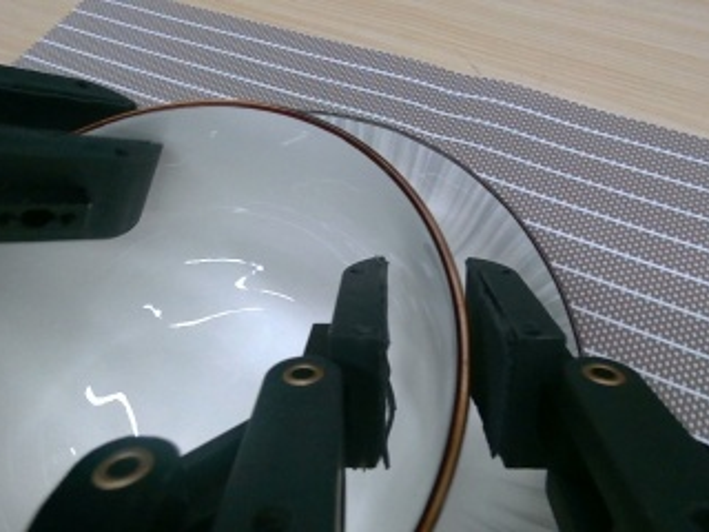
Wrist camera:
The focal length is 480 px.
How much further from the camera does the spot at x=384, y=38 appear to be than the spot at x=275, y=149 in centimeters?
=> 12.9cm
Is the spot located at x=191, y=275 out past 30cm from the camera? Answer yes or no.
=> no
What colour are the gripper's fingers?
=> Black or very dark green
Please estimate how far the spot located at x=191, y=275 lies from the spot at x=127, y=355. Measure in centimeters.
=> 3.0cm
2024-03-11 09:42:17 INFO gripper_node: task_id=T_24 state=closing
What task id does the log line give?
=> T_24
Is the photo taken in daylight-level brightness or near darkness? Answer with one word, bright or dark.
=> Bright
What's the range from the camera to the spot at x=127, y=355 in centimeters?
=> 14.2cm
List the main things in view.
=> Bowl, plate, striped mat, table, gripper fingers
